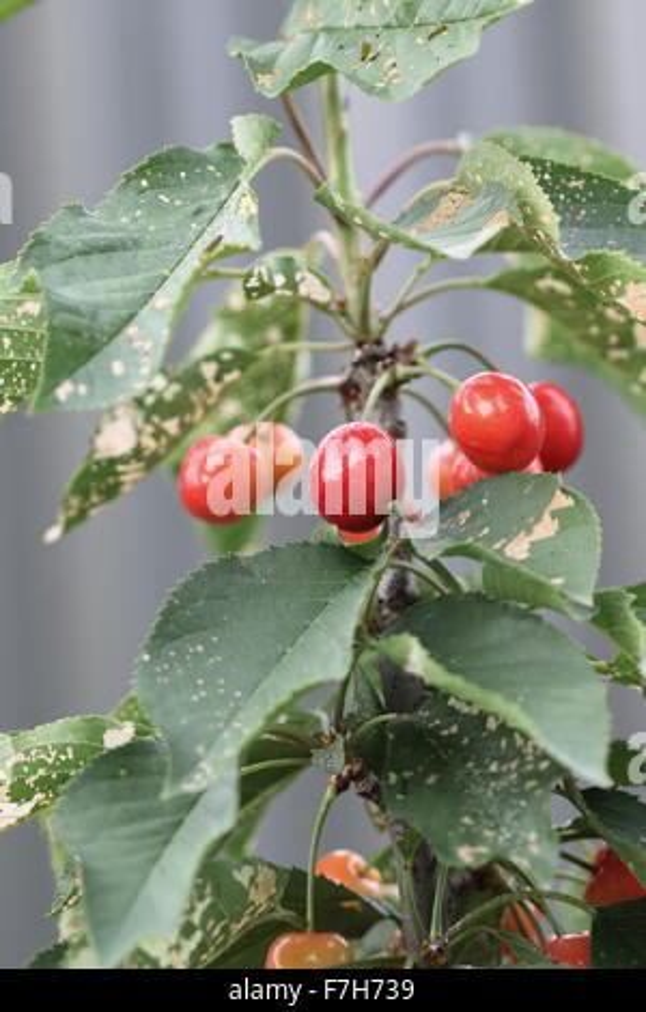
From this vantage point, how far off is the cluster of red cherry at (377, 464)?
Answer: 16.7 in
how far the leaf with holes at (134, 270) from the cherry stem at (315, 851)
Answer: 5.4 in
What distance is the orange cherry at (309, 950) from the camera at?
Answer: 16.6 in
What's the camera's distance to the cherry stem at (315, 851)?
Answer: 17.3 in
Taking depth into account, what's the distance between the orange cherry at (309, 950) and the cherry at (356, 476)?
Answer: 3.9 in
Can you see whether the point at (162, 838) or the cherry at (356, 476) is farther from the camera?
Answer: the cherry at (356, 476)
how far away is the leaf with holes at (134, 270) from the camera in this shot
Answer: 15.1 in
